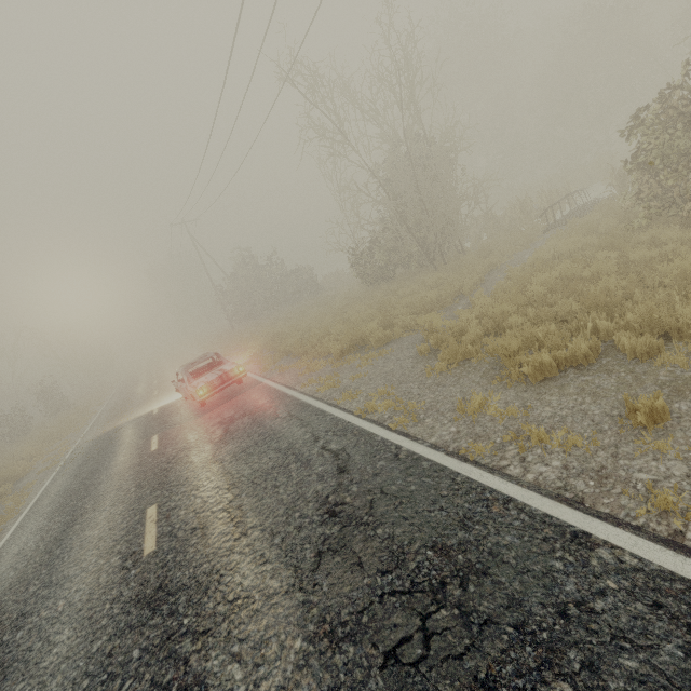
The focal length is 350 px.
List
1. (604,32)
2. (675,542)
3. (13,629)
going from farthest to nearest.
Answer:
(604,32) > (13,629) > (675,542)

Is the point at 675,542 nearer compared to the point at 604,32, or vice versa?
the point at 675,542

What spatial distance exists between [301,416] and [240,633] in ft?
14.5

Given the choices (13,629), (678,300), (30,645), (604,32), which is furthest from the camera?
(604,32)

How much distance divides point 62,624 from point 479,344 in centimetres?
785

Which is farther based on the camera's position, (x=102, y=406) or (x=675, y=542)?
(x=102, y=406)

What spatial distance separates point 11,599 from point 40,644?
2.10m

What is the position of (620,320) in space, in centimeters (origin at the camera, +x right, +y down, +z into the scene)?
(442, -41, 556)

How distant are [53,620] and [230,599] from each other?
2.91 m

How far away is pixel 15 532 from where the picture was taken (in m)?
8.31

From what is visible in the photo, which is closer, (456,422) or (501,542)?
(501,542)

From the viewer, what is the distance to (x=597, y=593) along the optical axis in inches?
93.7

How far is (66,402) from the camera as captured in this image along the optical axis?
100ft

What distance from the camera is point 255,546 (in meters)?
4.14

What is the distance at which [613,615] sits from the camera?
2.23m

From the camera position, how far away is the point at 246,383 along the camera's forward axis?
12.3m

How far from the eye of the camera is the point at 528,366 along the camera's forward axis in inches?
218

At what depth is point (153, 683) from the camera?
3.04 m

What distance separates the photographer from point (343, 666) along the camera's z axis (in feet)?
8.37
